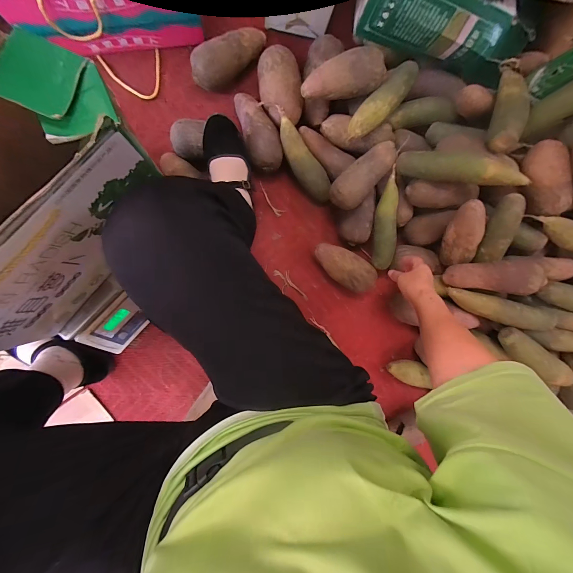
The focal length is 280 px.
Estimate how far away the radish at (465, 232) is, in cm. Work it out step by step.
Edges: (478, 199), (448, 266)
Real span ≈ 16.1 cm
Span in pixels = √((478 - 448)² + (266 - 199)²) = 73 px
Depth = focal length · real span / span in pixels = 280 · 16.1 / 73 = 61.8 cm
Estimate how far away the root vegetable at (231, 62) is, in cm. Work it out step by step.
Edges: (192, 75), (266, 42)
Real span ≈ 17.1 cm
Span in pixels = √((266 - 192)² + (75 - 42)²) = 81 px
Depth = focal length · real span / span in pixels = 280 · 17.1 / 81 = 59.1 cm
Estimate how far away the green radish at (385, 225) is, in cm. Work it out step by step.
Edges: (393, 167), (387, 268)
Real span ≈ 23.2 cm
Span in pixels = √((393 - 387)² + (268 - 167)²) = 101 px
Depth = focal length · real span / span in pixels = 280 · 23.2 / 101 = 64.3 cm
